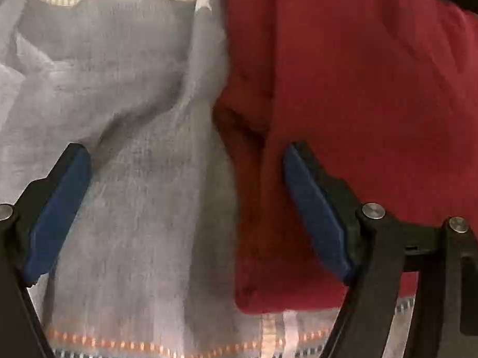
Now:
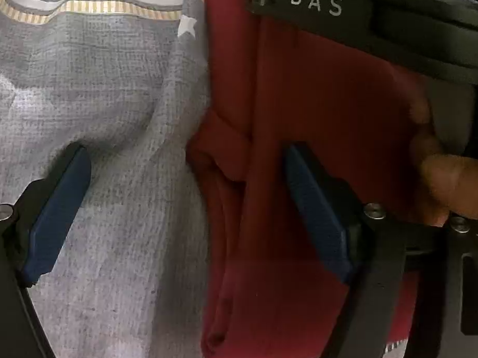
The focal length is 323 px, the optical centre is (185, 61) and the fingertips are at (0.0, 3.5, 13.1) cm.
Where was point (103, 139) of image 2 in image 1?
[135, 101]
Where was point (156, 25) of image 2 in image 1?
[177, 4]
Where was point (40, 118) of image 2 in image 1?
[76, 86]
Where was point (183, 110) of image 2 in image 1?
[205, 76]
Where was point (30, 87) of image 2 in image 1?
[65, 59]
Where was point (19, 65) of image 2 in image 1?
[54, 40]
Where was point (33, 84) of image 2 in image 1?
[68, 56]
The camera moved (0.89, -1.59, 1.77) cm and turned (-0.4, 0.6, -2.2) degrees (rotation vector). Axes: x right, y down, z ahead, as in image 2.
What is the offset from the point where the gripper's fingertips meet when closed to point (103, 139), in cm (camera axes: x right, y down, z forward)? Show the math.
Same point in image 1: (135, 101)
Lens distortion: too large to triangulate
Depth by eye ≈ 12.3 cm
Right of the camera ≈ -3.3 cm
Down from the camera ≈ 3.1 cm
From the fingertips = (right, down, depth) − fingertips = (-3.3, 3.1, 12.3) − (0.0, 3.5, 13.1) = (-3.3, -0.4, -0.8) cm
Between the fingers? maybe
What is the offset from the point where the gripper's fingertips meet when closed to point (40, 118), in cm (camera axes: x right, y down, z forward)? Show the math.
Same point in image 1: (76, 86)
Lens distortion: too large to triangulate
Depth by eye ≈ 12.5 cm
Right of the camera ≈ -6.1 cm
Down from the camera ≈ 2.4 cm
From the fingertips = (right, down, depth) − fingertips = (-6.1, 2.4, 12.5) − (0.0, 3.5, 13.1) = (-6.1, -1.1, -0.6) cm
Between the fingers? no
